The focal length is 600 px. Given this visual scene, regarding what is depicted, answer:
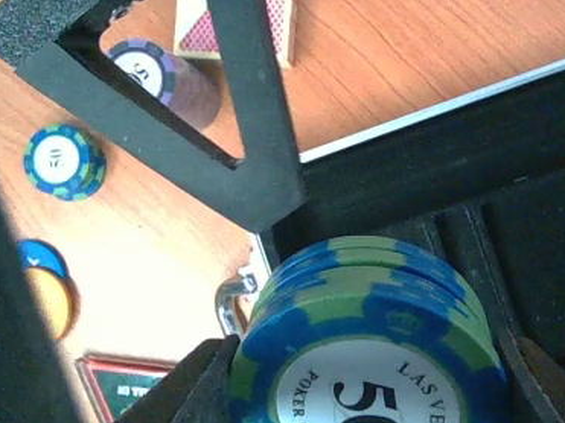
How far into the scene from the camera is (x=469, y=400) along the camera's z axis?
0.257ft

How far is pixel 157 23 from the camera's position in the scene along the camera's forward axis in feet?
1.170

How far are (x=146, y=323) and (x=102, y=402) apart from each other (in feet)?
0.170

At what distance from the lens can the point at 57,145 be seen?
1.161ft

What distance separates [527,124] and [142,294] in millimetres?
240

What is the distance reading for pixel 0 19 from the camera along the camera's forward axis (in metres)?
0.134

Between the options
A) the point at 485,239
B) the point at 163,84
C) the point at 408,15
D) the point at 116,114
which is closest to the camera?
the point at 116,114

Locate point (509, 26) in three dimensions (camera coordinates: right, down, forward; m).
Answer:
(0.128, -0.104, 0.316)

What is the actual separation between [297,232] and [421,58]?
120 mm

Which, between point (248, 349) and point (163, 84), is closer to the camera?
point (248, 349)

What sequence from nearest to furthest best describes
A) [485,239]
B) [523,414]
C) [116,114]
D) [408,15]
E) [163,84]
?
[523,414] → [116,114] → [163,84] → [485,239] → [408,15]

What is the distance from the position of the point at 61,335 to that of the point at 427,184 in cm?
22.9

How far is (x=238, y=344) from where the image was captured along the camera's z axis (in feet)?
0.299

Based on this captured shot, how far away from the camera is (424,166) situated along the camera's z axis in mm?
322

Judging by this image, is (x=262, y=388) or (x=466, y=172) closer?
(x=262, y=388)

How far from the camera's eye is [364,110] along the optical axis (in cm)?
33.5

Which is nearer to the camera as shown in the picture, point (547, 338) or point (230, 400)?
point (230, 400)

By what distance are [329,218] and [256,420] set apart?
250 millimetres

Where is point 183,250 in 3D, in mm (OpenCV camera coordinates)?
(-56, 22, 360)

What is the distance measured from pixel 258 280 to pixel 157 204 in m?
0.083

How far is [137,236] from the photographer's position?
365 millimetres

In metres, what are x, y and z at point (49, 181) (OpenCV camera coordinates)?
(-0.130, -0.018, 0.355)

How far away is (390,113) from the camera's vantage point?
0.332 metres
